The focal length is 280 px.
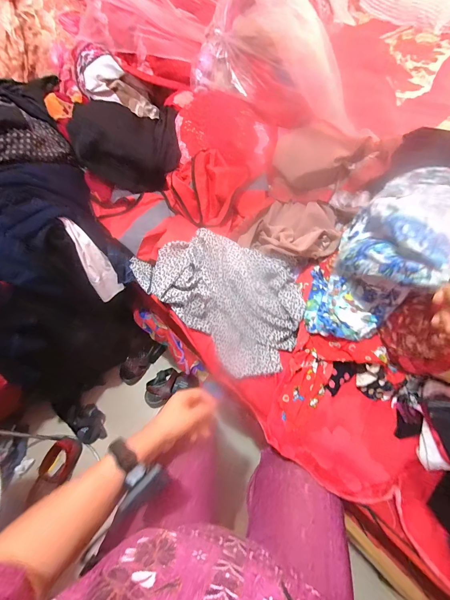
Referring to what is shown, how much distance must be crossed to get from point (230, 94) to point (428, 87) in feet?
3.144

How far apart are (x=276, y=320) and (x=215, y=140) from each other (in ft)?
1.453

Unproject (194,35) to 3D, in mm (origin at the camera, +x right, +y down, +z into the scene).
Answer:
(-83, -719, 761)

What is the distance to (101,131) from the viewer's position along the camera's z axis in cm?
61.5

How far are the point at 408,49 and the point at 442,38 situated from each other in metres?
0.199

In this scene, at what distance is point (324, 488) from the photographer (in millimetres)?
478

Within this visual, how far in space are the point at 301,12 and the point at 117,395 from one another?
3.797 feet

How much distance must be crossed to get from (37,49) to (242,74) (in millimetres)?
813

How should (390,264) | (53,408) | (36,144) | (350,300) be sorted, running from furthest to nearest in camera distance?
(53,408)
(36,144)
(350,300)
(390,264)

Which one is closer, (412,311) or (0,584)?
(0,584)

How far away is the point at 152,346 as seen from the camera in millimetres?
1077

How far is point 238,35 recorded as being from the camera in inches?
22.98

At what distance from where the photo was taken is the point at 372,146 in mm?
583

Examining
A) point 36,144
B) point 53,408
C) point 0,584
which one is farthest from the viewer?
point 53,408

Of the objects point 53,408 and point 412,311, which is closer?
point 412,311

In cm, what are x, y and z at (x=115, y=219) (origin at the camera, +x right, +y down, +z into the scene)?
(-25.6, -18.9, 65.6)

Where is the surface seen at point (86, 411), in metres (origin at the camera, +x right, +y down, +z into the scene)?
(-0.461, 0.369, 0.931)

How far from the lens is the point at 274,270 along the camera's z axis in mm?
565

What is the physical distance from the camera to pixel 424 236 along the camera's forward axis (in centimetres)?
33.9

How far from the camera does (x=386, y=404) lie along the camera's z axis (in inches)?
20.47

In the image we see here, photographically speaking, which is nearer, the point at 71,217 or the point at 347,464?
the point at 347,464

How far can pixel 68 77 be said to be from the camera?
34.46 inches

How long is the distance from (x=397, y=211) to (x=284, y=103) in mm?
368
